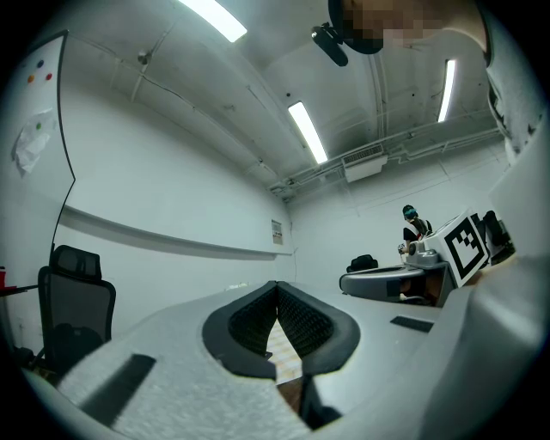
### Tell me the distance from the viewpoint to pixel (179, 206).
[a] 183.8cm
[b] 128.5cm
[b]

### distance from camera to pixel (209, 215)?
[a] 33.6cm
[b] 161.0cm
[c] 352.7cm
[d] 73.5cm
[b]

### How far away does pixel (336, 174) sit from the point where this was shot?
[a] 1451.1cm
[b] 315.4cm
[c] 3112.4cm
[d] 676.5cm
[b]

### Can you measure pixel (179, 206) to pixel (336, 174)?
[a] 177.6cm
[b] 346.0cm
[b]

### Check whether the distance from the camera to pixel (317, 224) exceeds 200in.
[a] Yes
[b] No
[b]

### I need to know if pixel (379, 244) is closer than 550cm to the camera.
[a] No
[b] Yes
[b]

